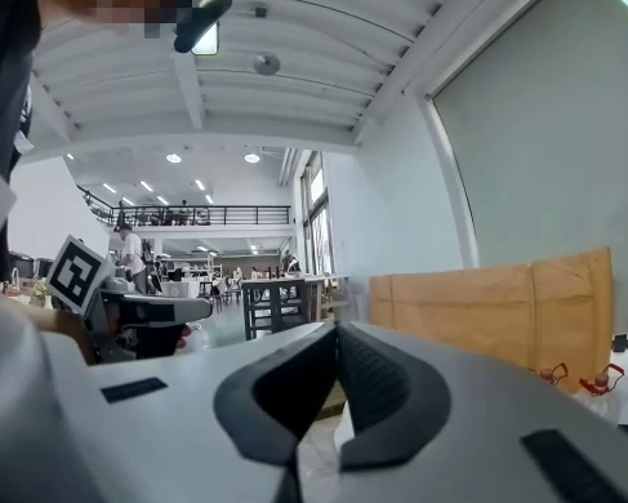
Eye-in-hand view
Point [293, 324] is further than point [488, 110] by how much? -> Approx. 1.69m.
how far away is point [472, 256] from the camera in this shot -> Approx. 1.12m.
I want the one farther from the camera, point [480, 197] or point [421, 252]. -> Point [421, 252].
Work out how far point [488, 110] is from point [364, 217]. -> Approx. 1.73m.
What's the depth of point [185, 123] in this frame? -> Approx. 1.72m.
